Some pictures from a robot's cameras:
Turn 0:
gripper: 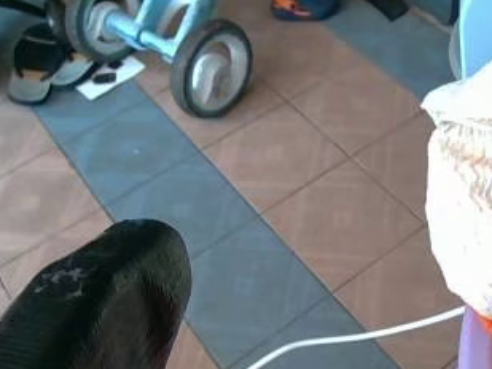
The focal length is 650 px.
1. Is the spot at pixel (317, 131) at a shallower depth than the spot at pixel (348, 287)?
no
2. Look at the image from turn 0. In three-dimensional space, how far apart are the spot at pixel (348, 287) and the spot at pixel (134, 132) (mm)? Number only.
491
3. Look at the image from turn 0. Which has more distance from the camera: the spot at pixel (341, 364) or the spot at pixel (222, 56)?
spot at pixel (222, 56)
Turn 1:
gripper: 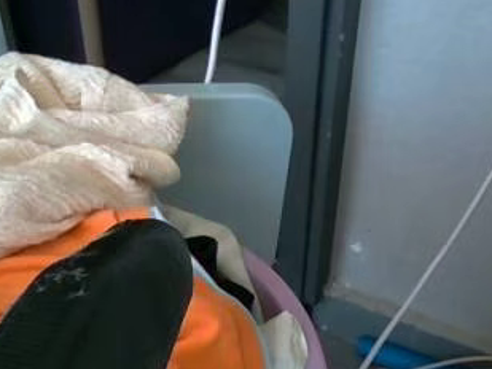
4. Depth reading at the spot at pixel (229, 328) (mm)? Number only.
262
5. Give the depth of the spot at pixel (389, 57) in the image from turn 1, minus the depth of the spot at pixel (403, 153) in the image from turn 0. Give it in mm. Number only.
-204
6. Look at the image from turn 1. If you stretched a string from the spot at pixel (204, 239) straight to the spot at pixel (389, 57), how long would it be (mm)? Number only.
593
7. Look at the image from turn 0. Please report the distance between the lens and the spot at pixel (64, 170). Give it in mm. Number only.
1172
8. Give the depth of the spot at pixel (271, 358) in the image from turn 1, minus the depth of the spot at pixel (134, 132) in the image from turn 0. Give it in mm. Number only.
-863
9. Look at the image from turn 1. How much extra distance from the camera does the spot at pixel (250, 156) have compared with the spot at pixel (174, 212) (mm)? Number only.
122
